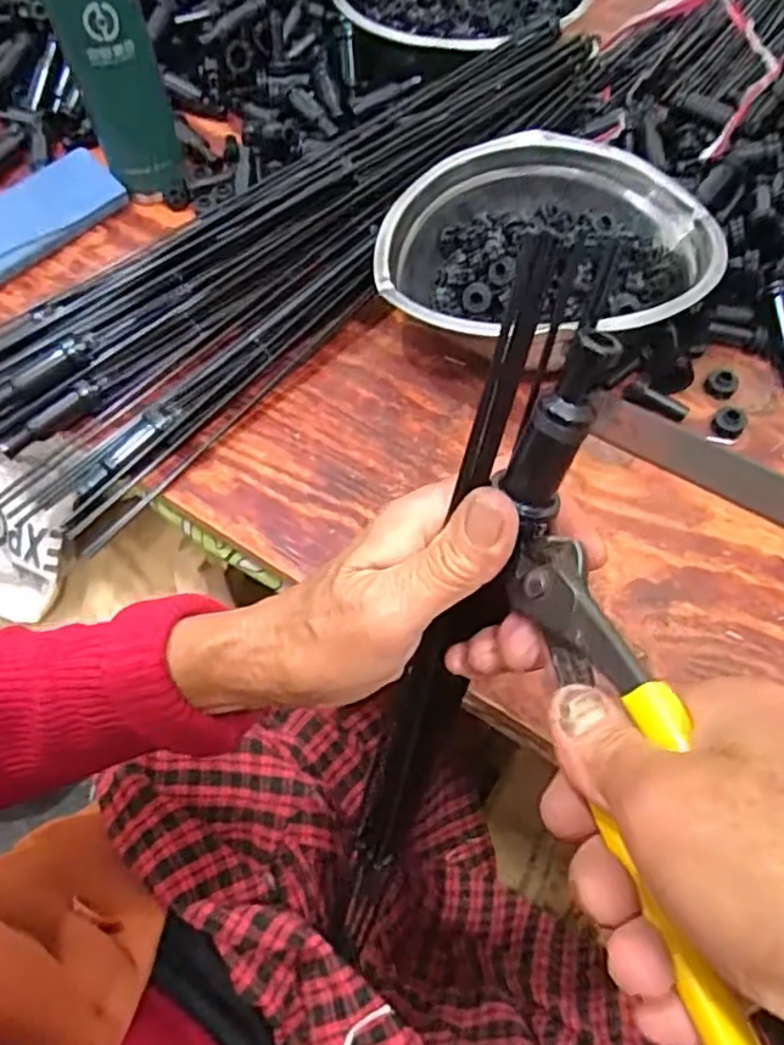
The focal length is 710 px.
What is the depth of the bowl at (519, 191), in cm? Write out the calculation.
Endpoints: (371, 261), (727, 244)
Real size ≈ 23.3 cm
Size in pixels = √((727 − 371)² + (261 − 244)²) = 356 px
Depth = focal length × real size ÷ size in pixels = 710 × 23.3 ÷ 356 = 46.5 cm
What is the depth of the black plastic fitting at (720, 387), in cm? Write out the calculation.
Endpoints: (702, 384), (738, 384)
Real size ≈ 2.3 cm
Size in pixels = 738 − 702 = 36 px
Depth = focal length × real size ÷ size in pixels = 710 × 2.3 ÷ 36 = 45.4 cm
